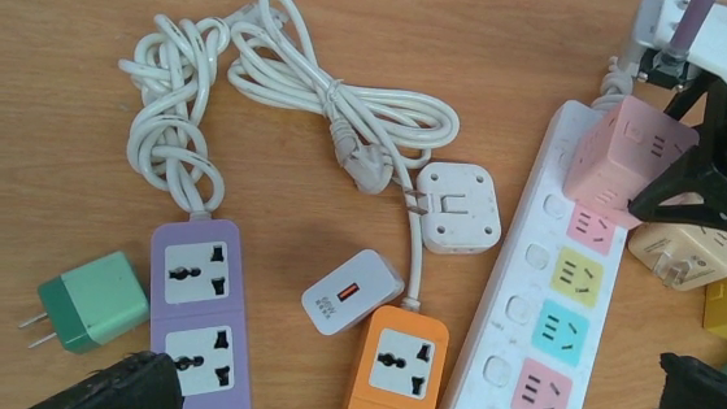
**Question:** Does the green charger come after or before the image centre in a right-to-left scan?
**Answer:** after

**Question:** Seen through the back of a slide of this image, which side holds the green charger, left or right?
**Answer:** right

